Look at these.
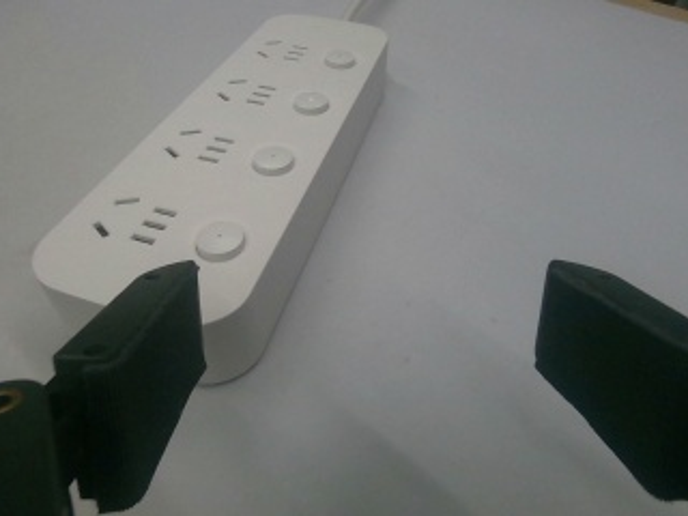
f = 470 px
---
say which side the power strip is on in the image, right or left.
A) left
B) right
A
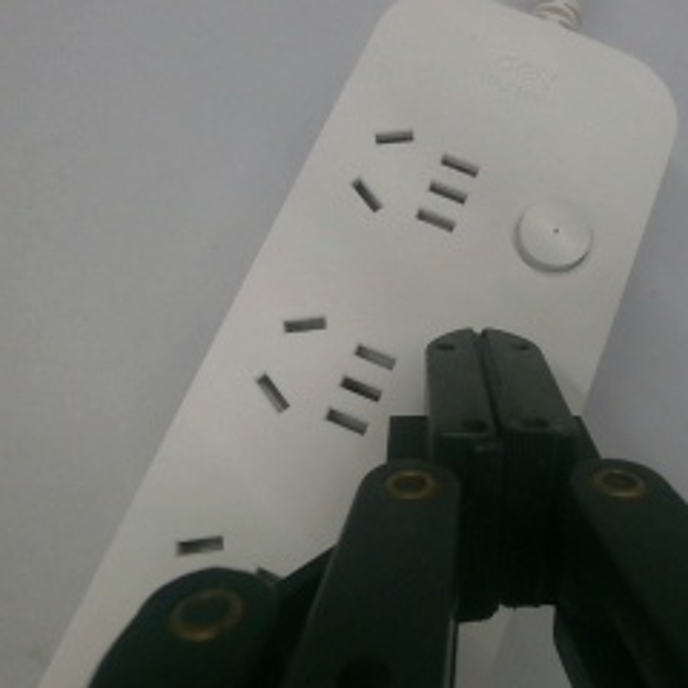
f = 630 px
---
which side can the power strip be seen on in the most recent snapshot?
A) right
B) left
A
